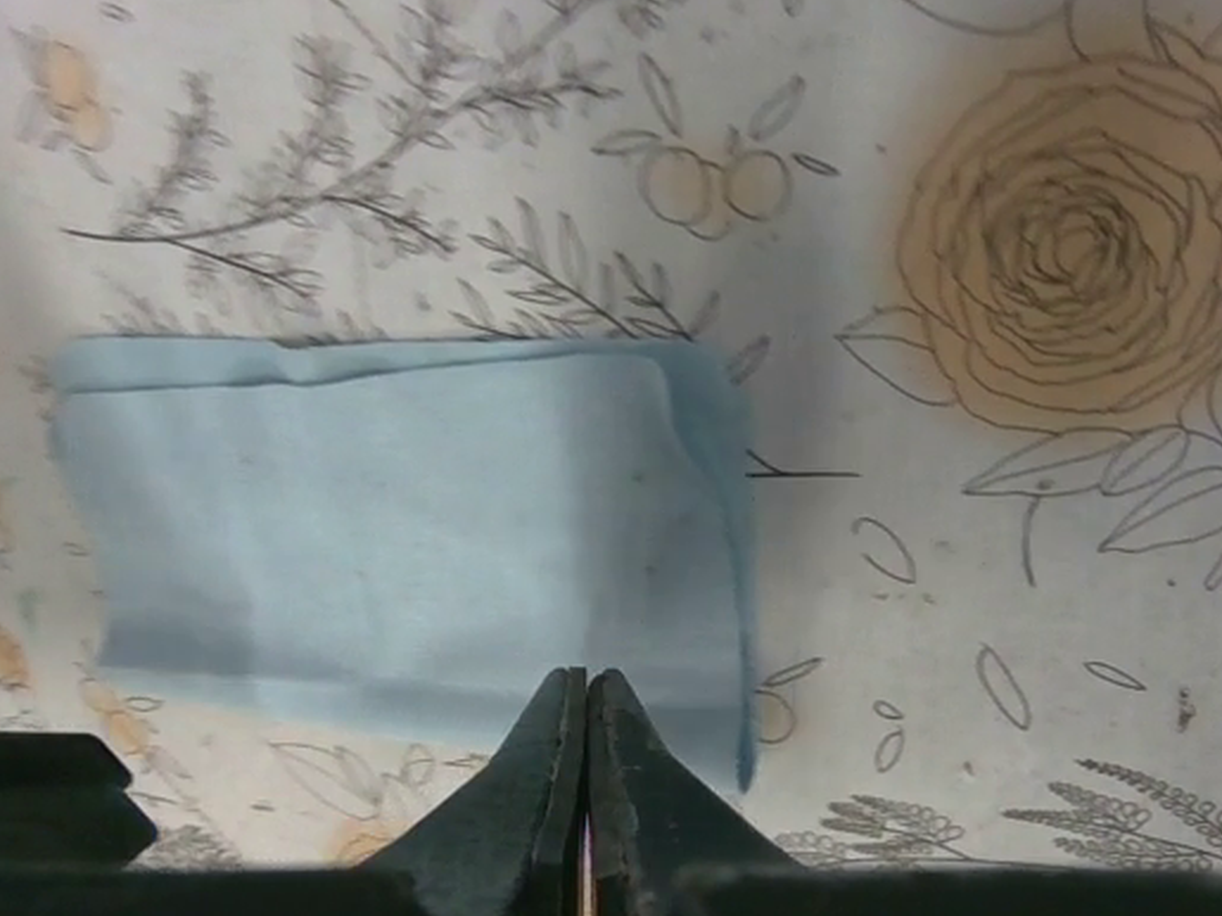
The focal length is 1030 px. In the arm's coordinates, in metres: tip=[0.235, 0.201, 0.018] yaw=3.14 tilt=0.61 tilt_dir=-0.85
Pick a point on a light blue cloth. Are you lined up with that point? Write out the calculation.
Light blue cloth: at (404, 525)
Going straight down, the gripper lands at: (627, 645)
Gap right in the picture ≈ -0.040 m
Gap up in the picture ≈ 0.014 m
Picture right, in the arm's axes = (cos(yaw), sin(yaw)) = (cos(3.14), sin(3.14)) = (-1.000, 0.002)
Picture up, in the arm's axes = (-sin(yaw), cos(yaw)) = (-0.002, -1.000)
Move = gap right * picture right + gap up * picture up = -0.040 * (-1.000, 0.002) + 0.014 * (-0.002, -1.000) = (0.040, -0.014) m
Goal = tip + move = (0.235, 0.201) + (0.040, -0.014) = (0.275, 0.187) m
Length of the move = sqrt(0.040^2 + (-0.014)^2) = 0.042 m
Lined up (within 0.02 m)? 0.042 >= 0.02, so no
